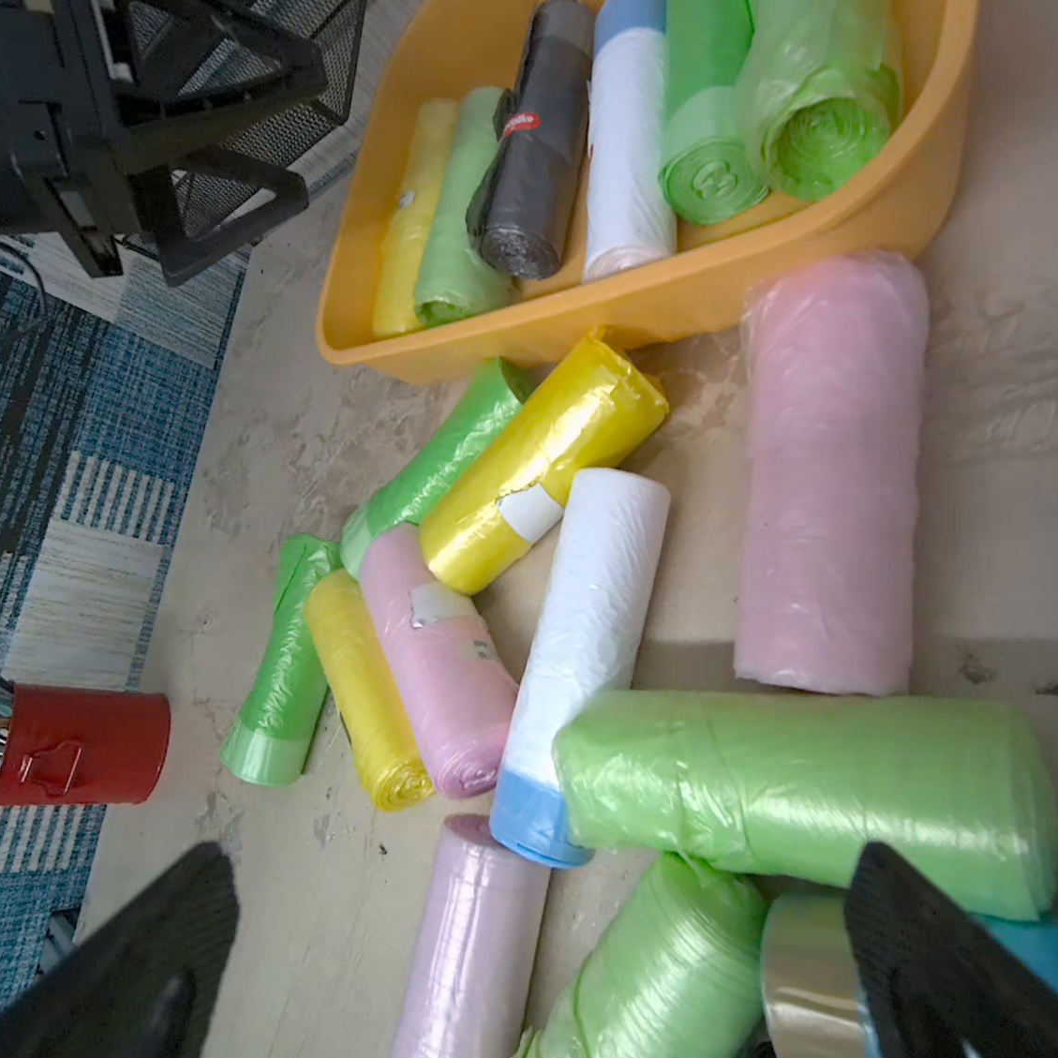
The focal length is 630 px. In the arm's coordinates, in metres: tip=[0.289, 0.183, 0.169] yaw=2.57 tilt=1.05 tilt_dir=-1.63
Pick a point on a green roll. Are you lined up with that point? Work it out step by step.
Green roll: pixel (759, 783)
Spot straight below the gripper: (810, 857)
Error right in the image ≈ -0.010 m
Error up in the image ≈ 0.017 m
Image right, in the arm's axes = (cos(yaw), sin(yaw)) = (cos(2.57), sin(2.57)) = (-0.841, 0.541)
Image up, in the arm's axes = (-sin(yaw), cos(yaw)) = (-0.541, -0.841)
Move = error right × image right + error up × image up = -0.010 × (-0.841, 0.541) + 0.017 × (-0.541, -0.841) = (-0.001, -0.020) m
Target = tip + move = (0.289, 0.183) + (-0.001, -0.020) = (0.288, 0.163) m
Length of the move = √((-0.001)² + (-0.020)²) = 0.02002 m
Lined up (within 0.02 m)? 0.02002 ≥ 0.02, so no
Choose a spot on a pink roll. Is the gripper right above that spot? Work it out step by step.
Pink roll: pixel (841, 319)
Spot straight below the gripper: (810, 857)
Error right in the image ≈ 0.037 m
Error up in the image ≈ 0.148 m
Image right, in the arm's axes = (cos(yaw), sin(yaw)) = (cos(2.57), sin(2.57)) = (-0.841, 0.541)
Image up, in the arm's axes = (-sin(yaw), cos(yaw)) = (-0.541, -0.841)
Move = error right × image right + error up × image up = 0.037 × (-0.841, 0.541) + 0.148 × (-0.541, -0.841) = (-0.111, -0.104) m
Target = tip + move = (0.289, 0.183) + (-0.111, -0.104) = (0.178, 0.079) m
Length of the move = √((-0.111)² + (-0.104)²) = 0.152 m
Lined up (within 0.02 m)? 0.152 ≥ 0.02, so no
